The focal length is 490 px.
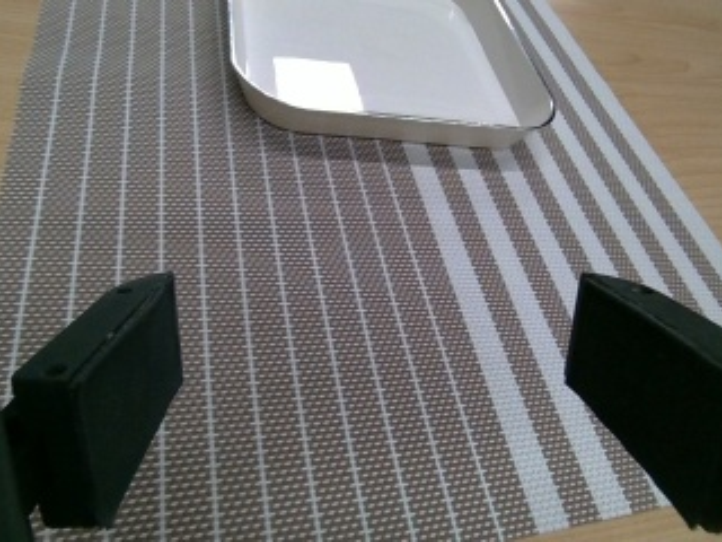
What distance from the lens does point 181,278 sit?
154 millimetres

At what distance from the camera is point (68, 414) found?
0.06 meters

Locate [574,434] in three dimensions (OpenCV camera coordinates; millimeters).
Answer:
(69, 53, 163)

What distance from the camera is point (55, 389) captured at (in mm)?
59

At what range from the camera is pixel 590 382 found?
93 millimetres

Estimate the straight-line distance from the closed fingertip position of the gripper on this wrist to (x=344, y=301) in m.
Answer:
0.05

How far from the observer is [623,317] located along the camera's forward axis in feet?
0.28

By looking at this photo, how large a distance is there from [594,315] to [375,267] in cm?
9.4

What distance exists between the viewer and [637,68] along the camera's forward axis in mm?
323

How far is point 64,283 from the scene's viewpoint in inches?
5.59

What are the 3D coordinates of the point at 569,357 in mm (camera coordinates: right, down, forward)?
(41, 17, 98)

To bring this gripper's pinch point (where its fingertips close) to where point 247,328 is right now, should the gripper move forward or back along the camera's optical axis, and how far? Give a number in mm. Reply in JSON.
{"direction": "forward", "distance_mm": 37}

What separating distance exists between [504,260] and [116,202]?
14.5cm

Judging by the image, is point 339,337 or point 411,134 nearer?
point 339,337

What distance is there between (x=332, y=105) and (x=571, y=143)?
0.12 m

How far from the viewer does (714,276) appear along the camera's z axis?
0.747 ft

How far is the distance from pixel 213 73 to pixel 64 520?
190mm

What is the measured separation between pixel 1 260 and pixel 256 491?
0.10m

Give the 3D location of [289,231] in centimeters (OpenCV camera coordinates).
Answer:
(-2.6, -1.4, 17.6)

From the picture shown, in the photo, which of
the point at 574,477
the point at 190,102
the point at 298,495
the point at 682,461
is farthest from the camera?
the point at 190,102

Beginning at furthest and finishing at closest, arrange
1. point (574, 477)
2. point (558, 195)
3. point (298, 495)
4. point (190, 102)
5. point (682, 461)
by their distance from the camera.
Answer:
point (558, 195)
point (190, 102)
point (574, 477)
point (298, 495)
point (682, 461)

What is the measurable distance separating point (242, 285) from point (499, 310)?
0.09m

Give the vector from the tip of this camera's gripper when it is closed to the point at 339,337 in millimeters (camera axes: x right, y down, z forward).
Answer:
(-10, 14, 44)

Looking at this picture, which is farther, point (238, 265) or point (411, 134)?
point (411, 134)

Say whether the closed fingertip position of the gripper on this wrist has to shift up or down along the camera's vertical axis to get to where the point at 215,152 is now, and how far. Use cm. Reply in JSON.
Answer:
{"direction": "up", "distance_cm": 5.3}

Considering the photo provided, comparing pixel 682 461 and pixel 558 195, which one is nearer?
pixel 682 461

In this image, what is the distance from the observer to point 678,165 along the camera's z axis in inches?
10.70
